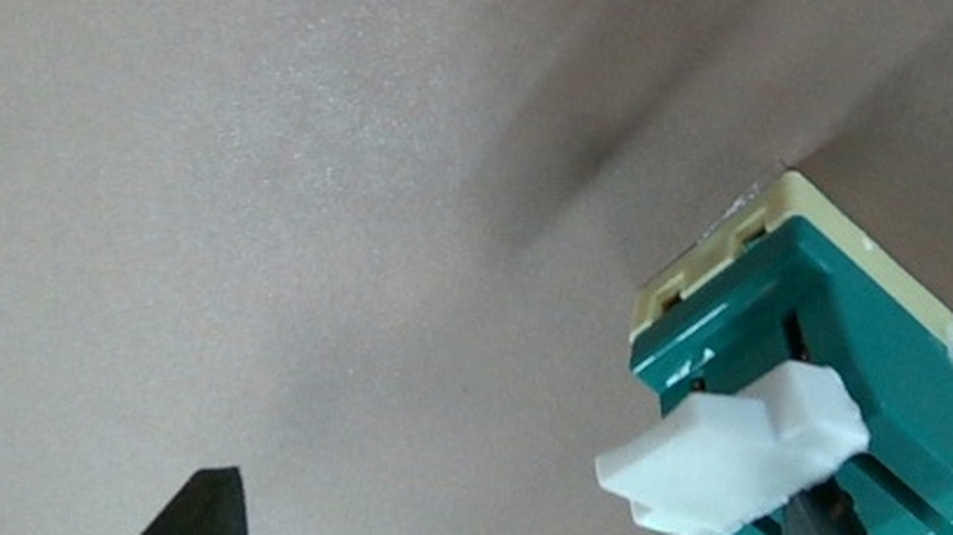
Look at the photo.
1. Operator question: how far should I jog the arm left/right and up/down to center on the white lever? Use mm.
You'd go 34 mm to the right and 19 mm up.
